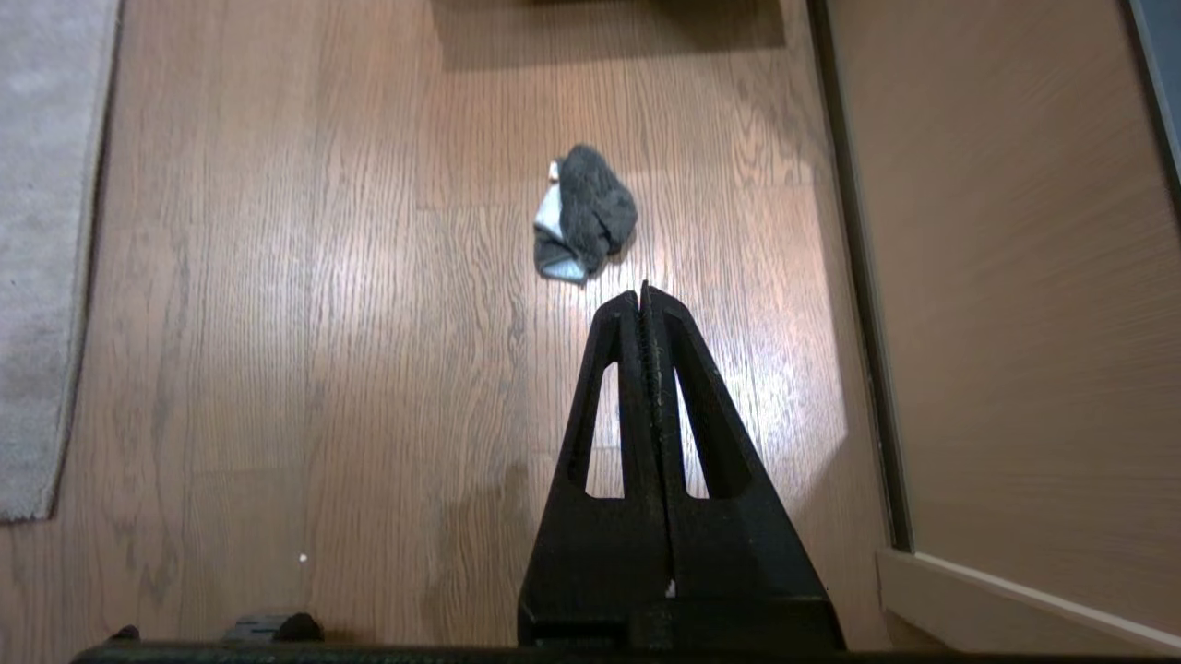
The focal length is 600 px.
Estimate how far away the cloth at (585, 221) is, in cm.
67.4
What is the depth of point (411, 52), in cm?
76.1
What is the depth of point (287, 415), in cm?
66.8
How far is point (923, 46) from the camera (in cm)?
50.7
